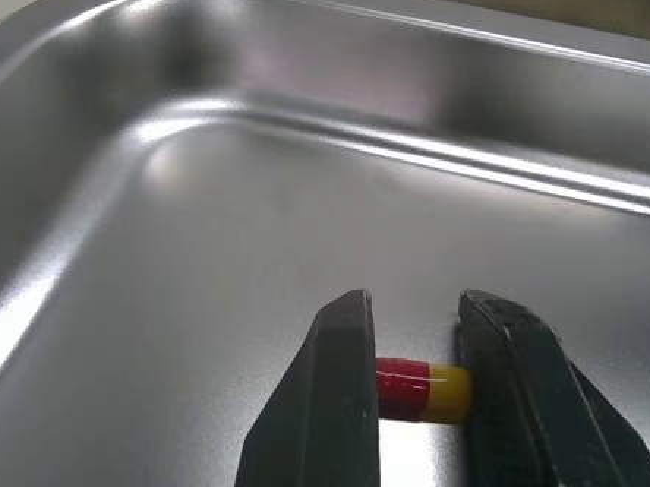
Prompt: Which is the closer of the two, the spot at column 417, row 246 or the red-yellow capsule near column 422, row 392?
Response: The red-yellow capsule near column 422, row 392.

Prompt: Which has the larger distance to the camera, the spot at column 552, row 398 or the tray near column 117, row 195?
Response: The tray near column 117, row 195.

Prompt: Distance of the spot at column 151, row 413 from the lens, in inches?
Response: 3.6 inches.

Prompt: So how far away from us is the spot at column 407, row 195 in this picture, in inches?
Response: 4.8 inches.

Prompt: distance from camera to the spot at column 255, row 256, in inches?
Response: 4.4 inches.

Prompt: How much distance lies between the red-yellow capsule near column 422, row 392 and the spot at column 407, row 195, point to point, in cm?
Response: 4.6 centimetres.

